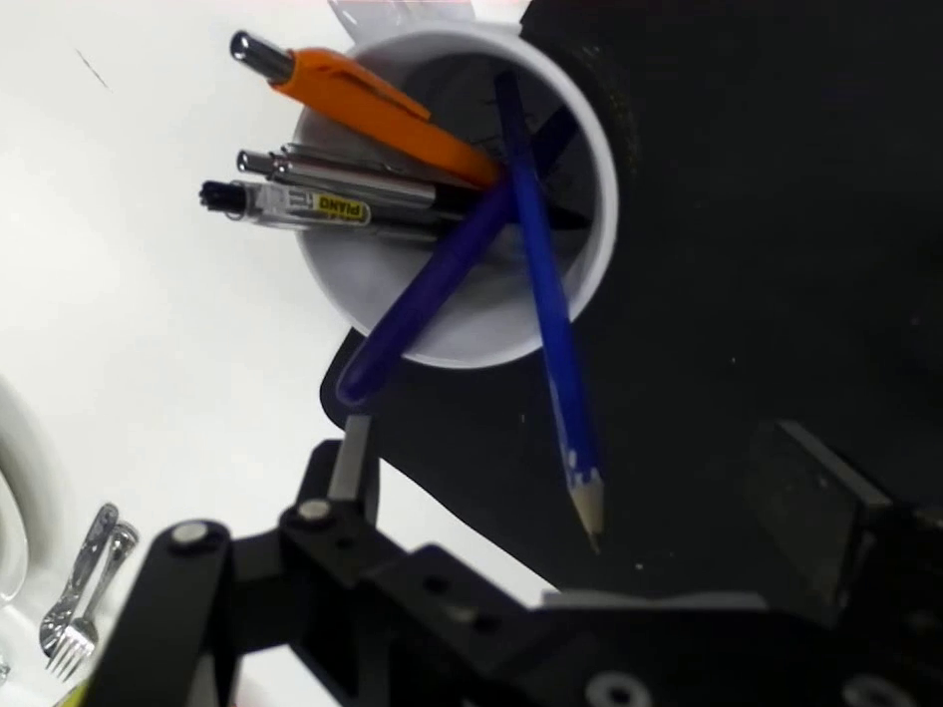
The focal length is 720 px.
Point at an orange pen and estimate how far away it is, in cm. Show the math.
Pixel: (316, 76)
Opposite edges: (354, 130), (380, 78)
Size in pixels = sqrt((380 - 354)^2 + (130 - 78)^2) = 58 px
Actual size: about 1.4 cm
Depth = focal length * actual size / size in pixels = 720 * 1.4 / 58 = 17.4 cm
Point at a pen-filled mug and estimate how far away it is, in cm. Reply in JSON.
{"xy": [356, 260], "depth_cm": 21.3}
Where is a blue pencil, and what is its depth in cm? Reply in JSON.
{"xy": [578, 447], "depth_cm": 15.6}
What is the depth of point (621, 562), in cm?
33.7
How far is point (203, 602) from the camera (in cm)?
9.3
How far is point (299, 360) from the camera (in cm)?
35.7
